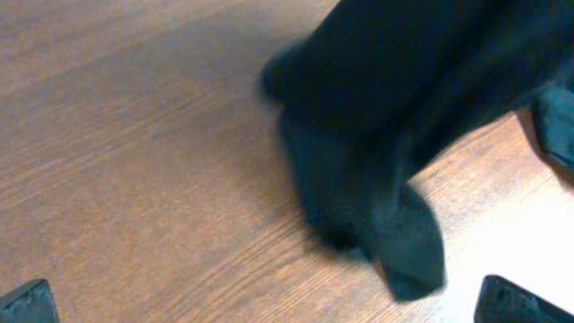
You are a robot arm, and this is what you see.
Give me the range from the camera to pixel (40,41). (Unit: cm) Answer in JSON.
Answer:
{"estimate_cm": 40.8}
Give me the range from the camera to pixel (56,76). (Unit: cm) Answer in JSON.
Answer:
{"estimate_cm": 39.5}
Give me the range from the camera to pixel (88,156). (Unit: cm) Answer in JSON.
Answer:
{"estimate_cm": 36.8}
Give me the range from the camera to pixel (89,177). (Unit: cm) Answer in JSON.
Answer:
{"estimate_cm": 36.0}
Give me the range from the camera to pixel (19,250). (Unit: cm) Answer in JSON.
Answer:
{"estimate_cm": 32.5}
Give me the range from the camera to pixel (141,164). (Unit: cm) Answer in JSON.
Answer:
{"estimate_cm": 37.3}
